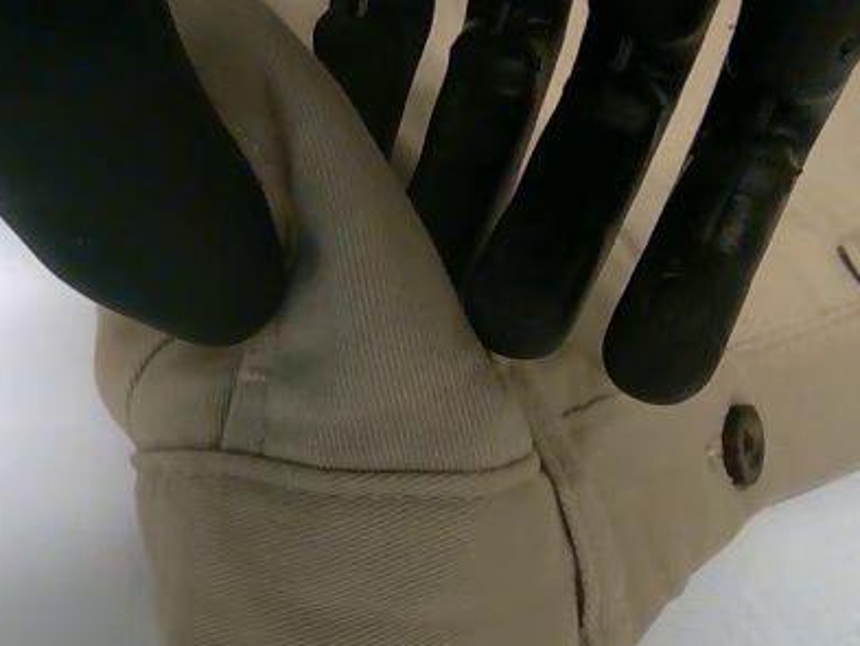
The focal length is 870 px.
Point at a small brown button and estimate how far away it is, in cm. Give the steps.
Position in the image: (742, 443)
Edges: (742, 404), (742, 489)
Size in the image = 489 − 404 = 85 px
True size ≈ 2.1 cm
Distance = focal length × true size ÷ size in the image = 870 × 2.1 ÷ 85 = 21.5 cm
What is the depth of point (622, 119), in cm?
12.0
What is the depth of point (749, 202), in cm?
11.3
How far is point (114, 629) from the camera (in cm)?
15.2
